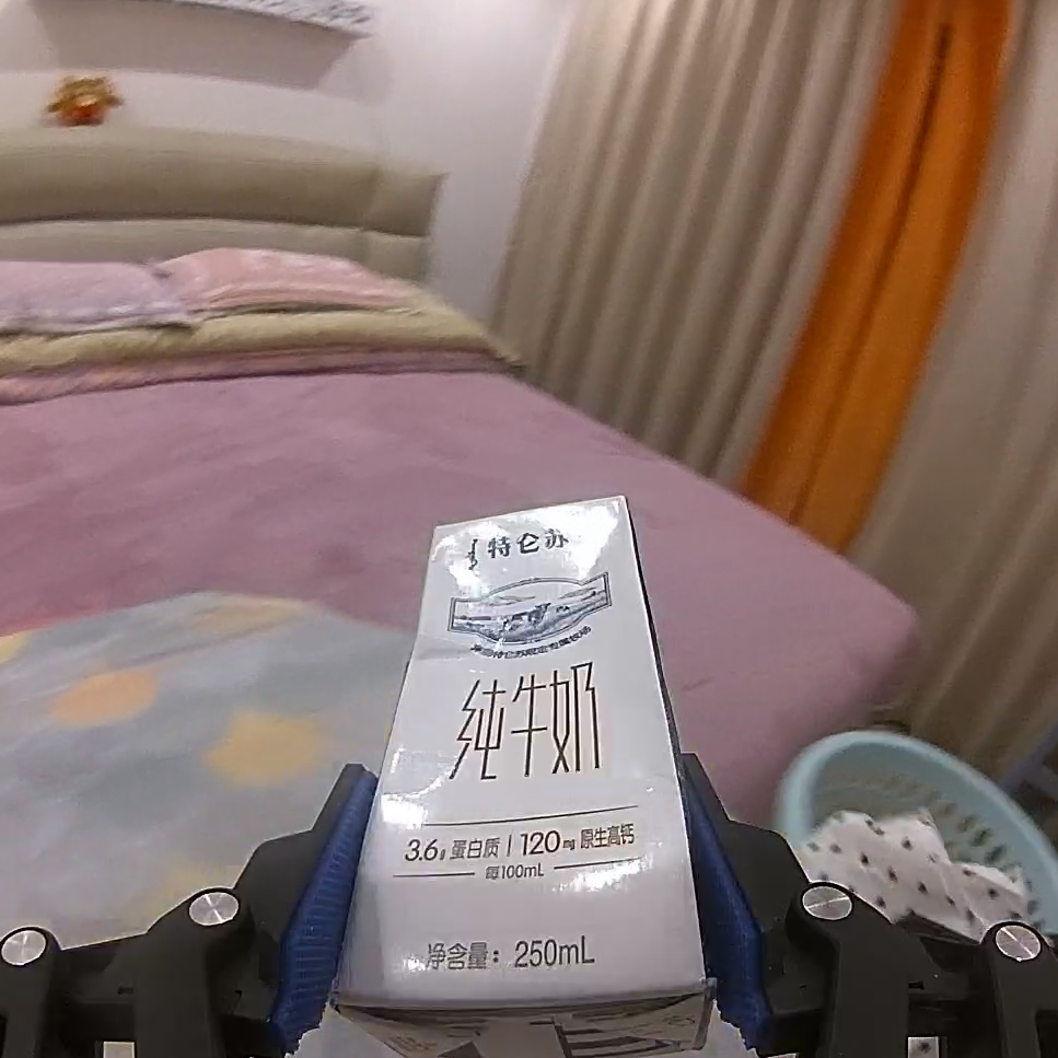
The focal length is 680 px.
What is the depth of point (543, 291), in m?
2.41
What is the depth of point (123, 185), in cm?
135.4
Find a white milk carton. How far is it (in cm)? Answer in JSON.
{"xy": [521, 925], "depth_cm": 8.9}
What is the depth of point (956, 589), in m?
1.58
